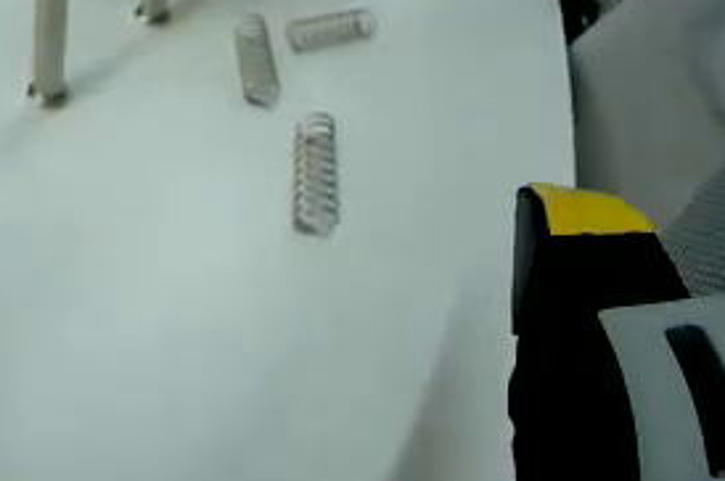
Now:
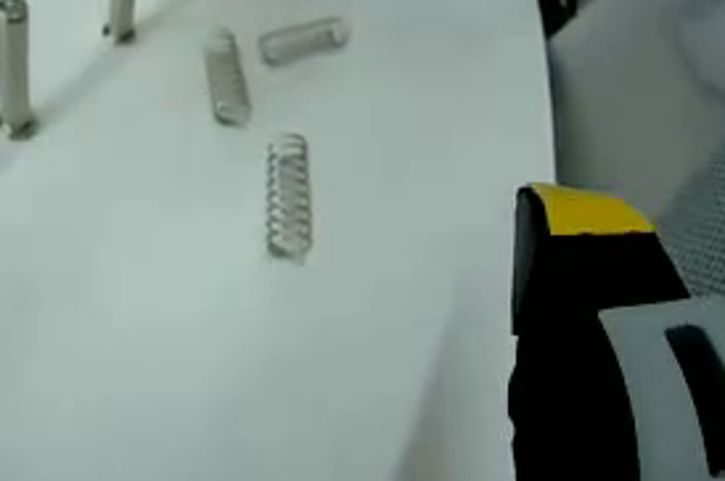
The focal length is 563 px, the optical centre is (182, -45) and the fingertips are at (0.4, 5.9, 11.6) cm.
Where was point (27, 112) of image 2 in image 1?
[61, 82]
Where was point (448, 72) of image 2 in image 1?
[471, 66]
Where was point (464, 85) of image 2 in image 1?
[486, 80]
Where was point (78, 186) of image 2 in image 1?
[108, 157]
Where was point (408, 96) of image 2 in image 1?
[432, 86]
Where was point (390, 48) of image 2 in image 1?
[416, 40]
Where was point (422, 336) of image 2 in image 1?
[431, 322]
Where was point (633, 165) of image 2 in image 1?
[649, 167]
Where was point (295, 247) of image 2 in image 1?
[321, 223]
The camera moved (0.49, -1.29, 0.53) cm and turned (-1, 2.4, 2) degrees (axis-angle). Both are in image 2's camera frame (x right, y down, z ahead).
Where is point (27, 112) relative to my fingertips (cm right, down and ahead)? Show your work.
Match in image 1: (61, 82)
Lens distortion: too large to triangulate
Depth ~ 20.6 cm
Right of the camera ~ -6.0 cm
Down from the camera ~ 6.1 cm
Offset = (right, down, depth) - fingertips = (-6.0, 6.1, 20.6) - (0.4, 5.9, 11.6) = (-6.4, 0.2, 9.0) cm
Between the fingers? no
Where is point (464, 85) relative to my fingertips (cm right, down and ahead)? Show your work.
Match in image 1: (486, 80)
Lens distortion: large, but it mostly cancels out here
Corrected for the turn = (486, 80) rotated by (1, -2.4, -2) degrees = (459, 57)
Parallax in y = 57 - 85 = -28 px
Pixels from centre = 57 - (-45) = 102 px
Depth = (focal length * move down - pixels from centre * move ahead) / parallax = (563 * (-1.29) - 102 * 0.53) / (-28) = (-726.27 - 54.06) / (-28) = -780.33 / (-28) = 27.9 cm
Right of the camera ~ 15.7 cm
Down from the camera ~ 7.3 cm
Offset = (right, down, depth) - fingertips = (15.7, 7.3, 27.9) - (0.4, 5.9, 11.6) = (15.3, 1.4, 16.3) cm
Between the fingers? no
